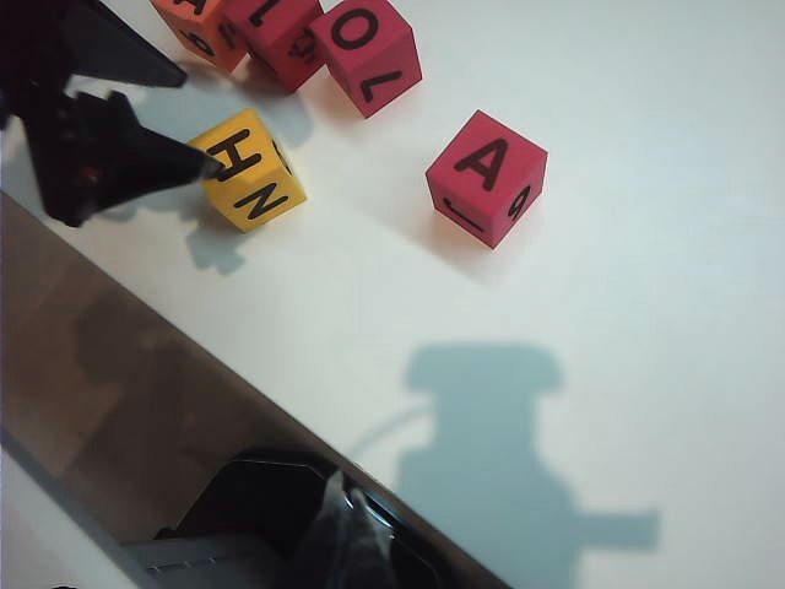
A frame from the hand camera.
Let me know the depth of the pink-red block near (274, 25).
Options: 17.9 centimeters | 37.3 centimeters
37.3 centimeters

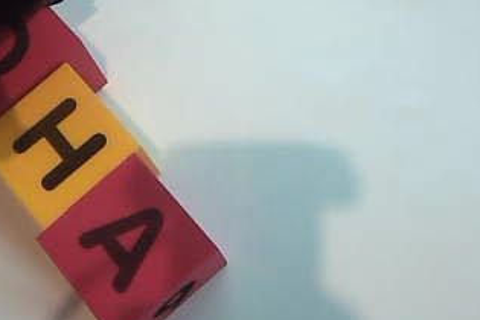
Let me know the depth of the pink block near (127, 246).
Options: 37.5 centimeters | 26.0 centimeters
26.0 centimeters

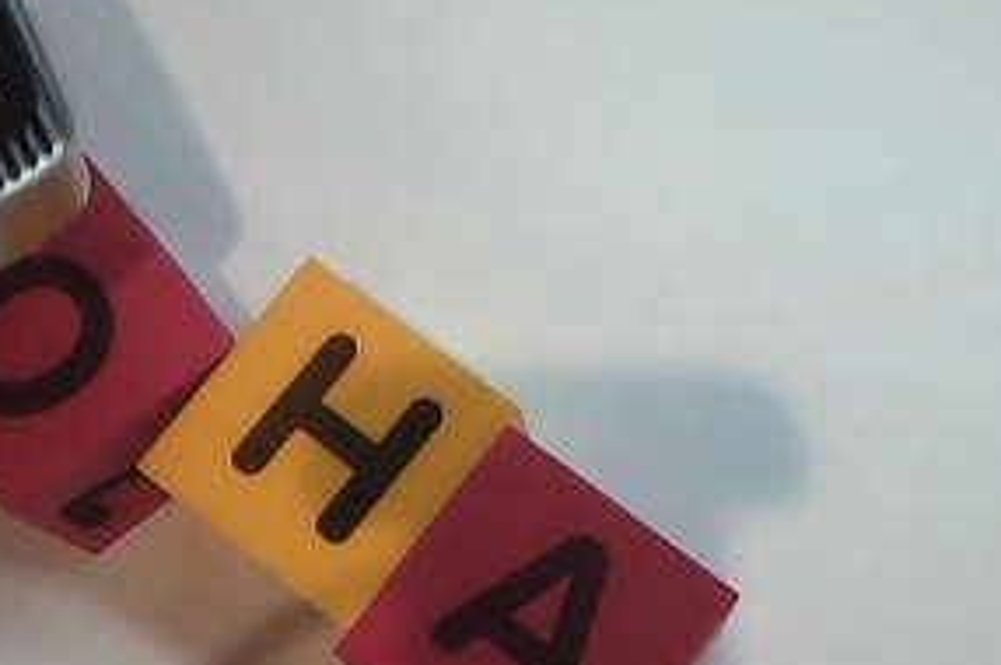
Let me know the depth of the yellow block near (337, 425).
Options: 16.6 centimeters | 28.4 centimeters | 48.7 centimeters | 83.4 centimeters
28.4 centimeters

